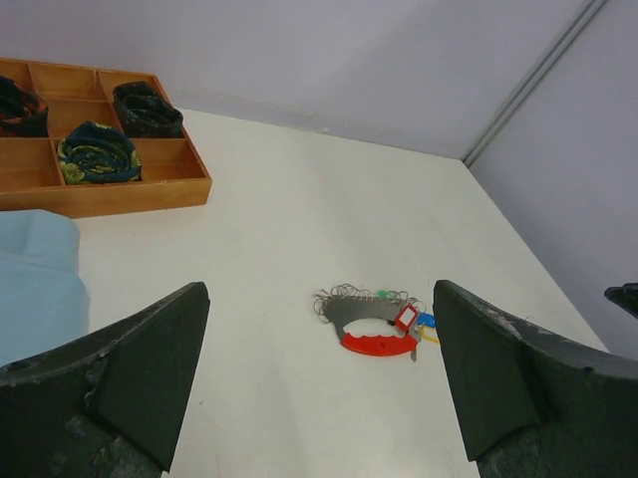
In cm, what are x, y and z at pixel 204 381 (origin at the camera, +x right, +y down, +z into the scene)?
(-12.2, 14.6, 39.3)

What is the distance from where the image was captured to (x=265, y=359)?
17.18 inches

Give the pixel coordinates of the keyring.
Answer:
(377, 344)

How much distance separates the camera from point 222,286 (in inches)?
18.78

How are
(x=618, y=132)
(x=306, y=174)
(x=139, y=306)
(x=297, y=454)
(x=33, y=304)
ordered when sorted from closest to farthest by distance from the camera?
(x=33, y=304), (x=297, y=454), (x=139, y=306), (x=306, y=174), (x=618, y=132)

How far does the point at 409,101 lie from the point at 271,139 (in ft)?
1.105

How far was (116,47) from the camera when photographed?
59.2cm

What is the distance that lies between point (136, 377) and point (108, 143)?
0.475 meters

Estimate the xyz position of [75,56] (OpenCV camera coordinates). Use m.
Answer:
(-0.379, -0.276, 0.583)

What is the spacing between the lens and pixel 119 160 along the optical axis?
484 mm

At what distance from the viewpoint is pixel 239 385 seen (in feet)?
1.329

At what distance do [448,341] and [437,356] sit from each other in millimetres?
454

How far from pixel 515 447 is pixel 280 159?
0.660 meters

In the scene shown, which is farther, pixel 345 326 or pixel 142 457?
pixel 345 326

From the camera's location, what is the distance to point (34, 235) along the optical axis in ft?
1.231

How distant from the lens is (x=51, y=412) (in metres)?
0.063

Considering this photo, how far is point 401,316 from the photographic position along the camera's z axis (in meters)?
0.557

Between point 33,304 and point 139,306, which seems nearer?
point 33,304
